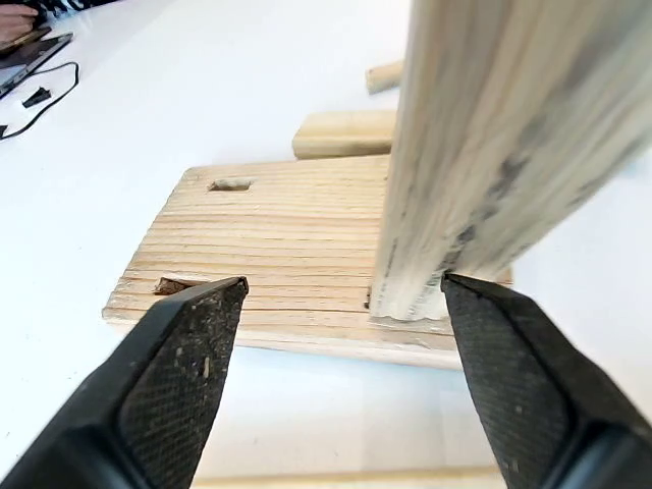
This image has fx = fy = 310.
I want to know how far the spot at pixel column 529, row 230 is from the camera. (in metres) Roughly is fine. The spot at pixel column 529, row 230 sits 0.08m from the camera.
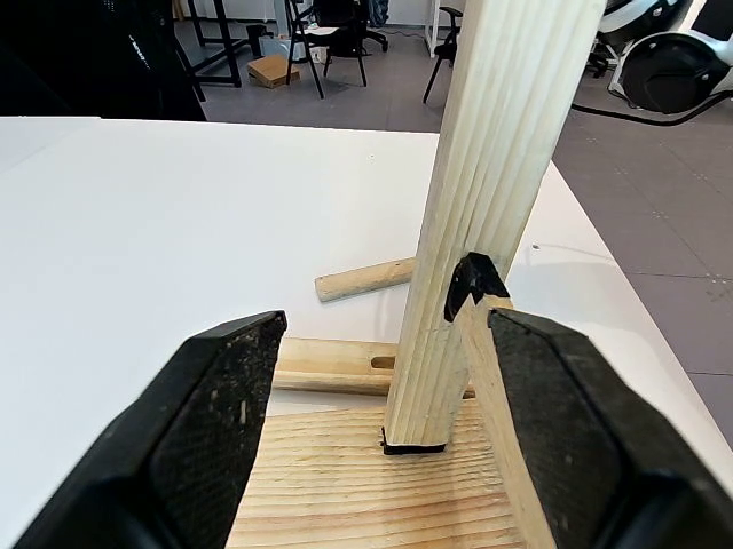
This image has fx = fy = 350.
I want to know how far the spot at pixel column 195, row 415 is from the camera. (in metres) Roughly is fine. The spot at pixel column 195, row 415 sits 0.06m from the camera.
